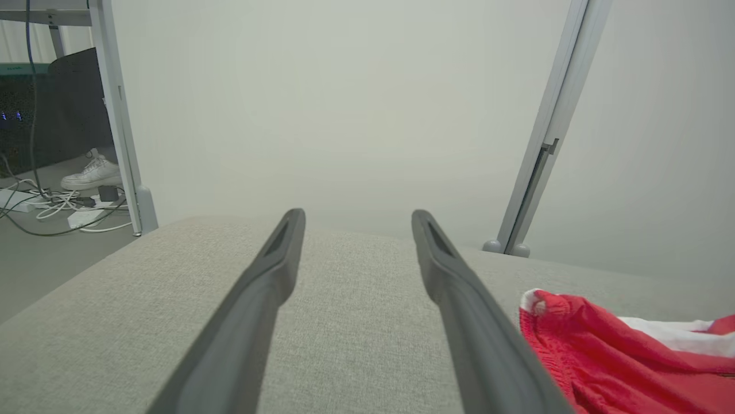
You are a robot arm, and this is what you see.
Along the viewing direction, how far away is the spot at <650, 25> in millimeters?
501 millimetres.
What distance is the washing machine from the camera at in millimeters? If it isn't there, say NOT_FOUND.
NOT_FOUND
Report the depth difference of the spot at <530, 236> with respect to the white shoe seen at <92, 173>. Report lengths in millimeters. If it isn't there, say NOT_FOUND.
-584 millimetres.
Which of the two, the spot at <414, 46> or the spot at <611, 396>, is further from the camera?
The spot at <414, 46>.
